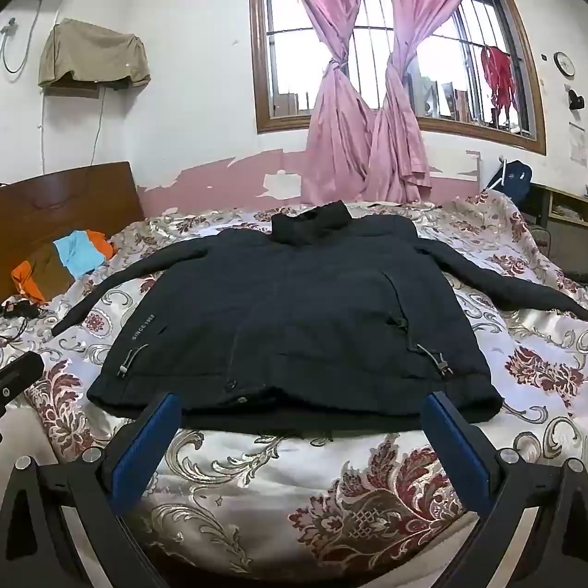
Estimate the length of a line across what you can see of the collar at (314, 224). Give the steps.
Actual size ≈ 22.4 cm
Endpoints: (272, 233), (351, 217)
Size in the image = √((351 − 272)² + (233 − 217)²) = 81 px
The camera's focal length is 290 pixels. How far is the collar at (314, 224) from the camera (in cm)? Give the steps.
Depth = focal length × actual size / size in the image = 290 × 22.4 / 81 = 80.2 cm
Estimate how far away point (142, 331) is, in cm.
38.1
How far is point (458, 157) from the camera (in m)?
1.242
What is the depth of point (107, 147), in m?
1.292
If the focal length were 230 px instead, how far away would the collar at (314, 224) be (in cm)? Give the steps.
Depth = focal length × actual size / size in the image = 230 × 22.4 / 81 = 63.6 cm
